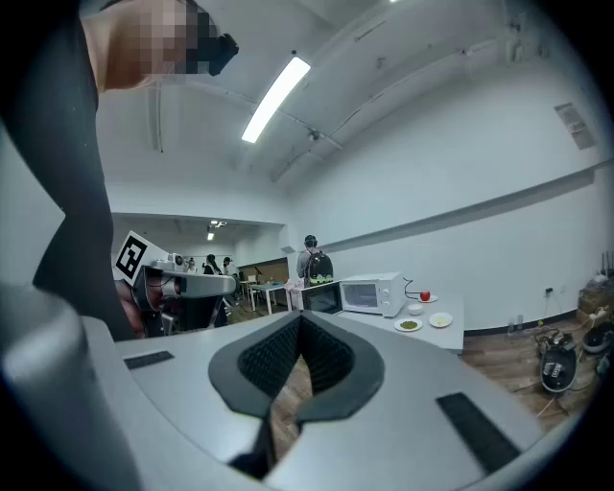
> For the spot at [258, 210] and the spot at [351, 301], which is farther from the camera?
spot at [258, 210]
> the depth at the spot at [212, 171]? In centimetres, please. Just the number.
240
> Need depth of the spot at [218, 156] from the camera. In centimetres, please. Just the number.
241
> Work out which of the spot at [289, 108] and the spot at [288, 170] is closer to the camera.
spot at [289, 108]
